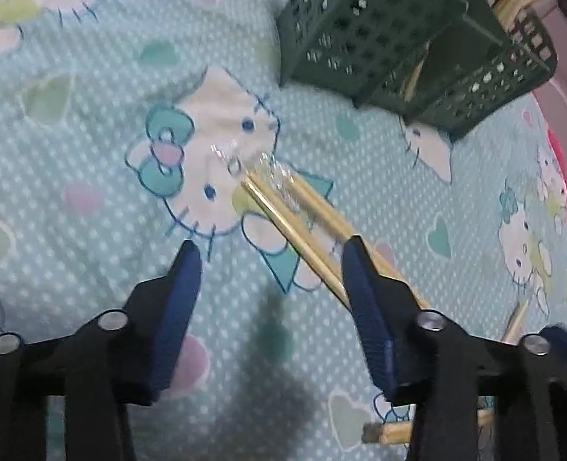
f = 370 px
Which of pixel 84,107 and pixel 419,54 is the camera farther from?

pixel 419,54

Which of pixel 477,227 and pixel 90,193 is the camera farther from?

pixel 477,227

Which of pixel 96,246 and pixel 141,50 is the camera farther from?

pixel 141,50

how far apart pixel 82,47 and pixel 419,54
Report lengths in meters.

0.195 metres

